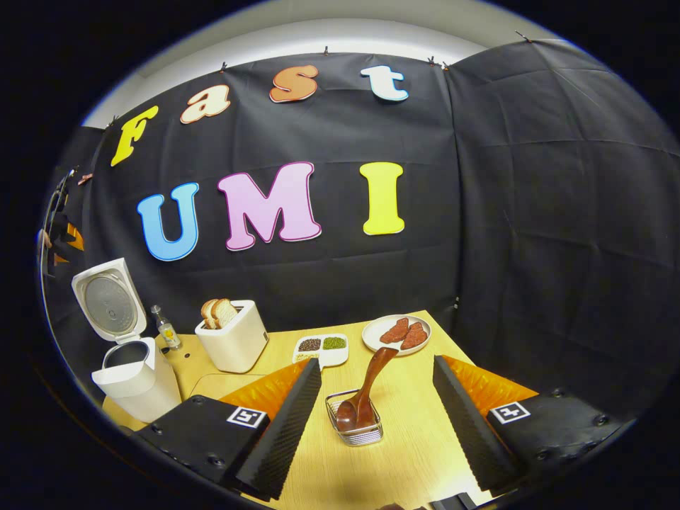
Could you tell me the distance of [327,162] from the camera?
0.763m

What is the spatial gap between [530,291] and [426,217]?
1.736 ft

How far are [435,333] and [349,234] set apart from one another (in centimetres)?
48.4

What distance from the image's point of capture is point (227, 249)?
2.501ft

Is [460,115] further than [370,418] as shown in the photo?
Yes

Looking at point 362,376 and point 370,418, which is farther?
point 362,376

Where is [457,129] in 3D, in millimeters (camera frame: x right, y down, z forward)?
(506, -669, 783)

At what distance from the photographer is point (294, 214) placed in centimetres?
78.0

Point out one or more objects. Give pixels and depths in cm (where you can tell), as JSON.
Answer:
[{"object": "plate", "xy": [397, 333], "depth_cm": 60.2}, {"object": "table", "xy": [401, 460]}, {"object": "small bottle", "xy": [166, 327]}]

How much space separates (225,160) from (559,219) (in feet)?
3.857

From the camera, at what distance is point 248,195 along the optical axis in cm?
73.9

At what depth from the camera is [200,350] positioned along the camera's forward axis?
617 millimetres

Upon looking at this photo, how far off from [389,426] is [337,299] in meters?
0.597

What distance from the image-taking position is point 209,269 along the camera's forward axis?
761 mm

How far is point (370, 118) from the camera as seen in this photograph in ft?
2.466

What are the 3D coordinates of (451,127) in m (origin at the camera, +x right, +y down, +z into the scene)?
(0.485, -0.682, 0.798)

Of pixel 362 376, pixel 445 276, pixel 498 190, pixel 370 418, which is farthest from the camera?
pixel 445 276

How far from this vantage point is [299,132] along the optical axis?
2.375 feet
